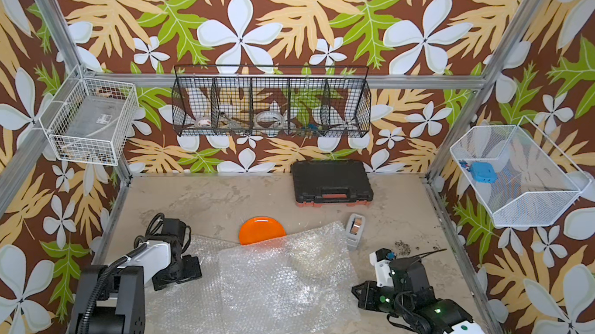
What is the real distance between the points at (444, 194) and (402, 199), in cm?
17.7
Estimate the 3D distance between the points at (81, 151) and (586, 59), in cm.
114.9
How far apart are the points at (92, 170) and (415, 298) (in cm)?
100.0
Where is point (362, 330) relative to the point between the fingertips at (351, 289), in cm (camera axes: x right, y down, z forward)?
3.8, 11.8, 2.9
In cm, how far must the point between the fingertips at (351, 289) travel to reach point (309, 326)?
14.5
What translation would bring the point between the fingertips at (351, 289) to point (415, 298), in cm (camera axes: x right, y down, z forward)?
6.9, -3.5, -20.8
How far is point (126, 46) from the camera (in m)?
0.886
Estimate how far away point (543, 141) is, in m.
0.762
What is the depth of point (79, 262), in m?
0.961
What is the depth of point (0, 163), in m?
0.661
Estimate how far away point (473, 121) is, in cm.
103.7
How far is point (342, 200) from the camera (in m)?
1.107
